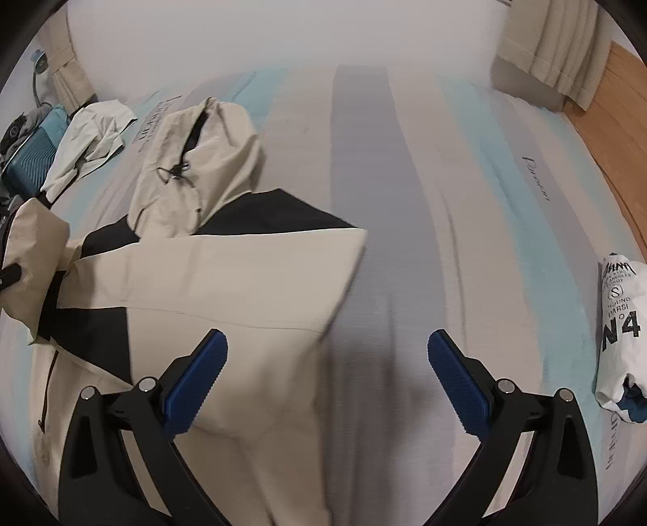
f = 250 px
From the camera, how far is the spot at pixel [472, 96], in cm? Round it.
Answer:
53cm.
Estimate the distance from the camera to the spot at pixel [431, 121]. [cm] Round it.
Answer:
45cm.
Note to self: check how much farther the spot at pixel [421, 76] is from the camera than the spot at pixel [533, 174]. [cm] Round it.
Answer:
15cm.
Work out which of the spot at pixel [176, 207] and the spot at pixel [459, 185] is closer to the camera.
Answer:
The spot at pixel [176, 207].
